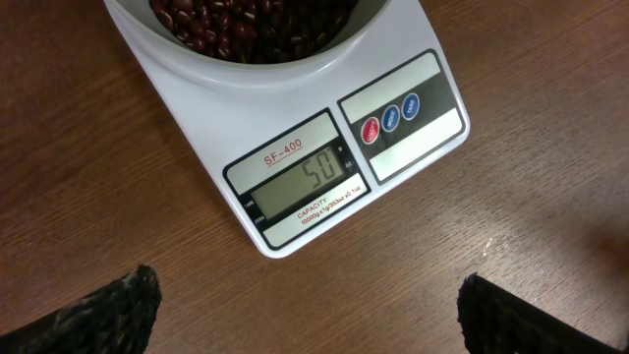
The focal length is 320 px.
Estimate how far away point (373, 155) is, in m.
0.187
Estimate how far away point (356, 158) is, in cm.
18.5
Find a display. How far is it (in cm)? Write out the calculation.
Location: (317, 171)
Edges: (259, 205), (337, 160)
Size in pixels = sqrt((337 - 259)^2 + (205 - 160)^2) = 90 px
Actual size: about 5.1 cm
Distance from the camera = focal length * actual size / size in pixels = 320 * 5.1 / 90 = 18.1 cm
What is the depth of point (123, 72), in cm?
17.8
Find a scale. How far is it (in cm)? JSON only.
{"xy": [313, 131], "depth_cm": 17.6}
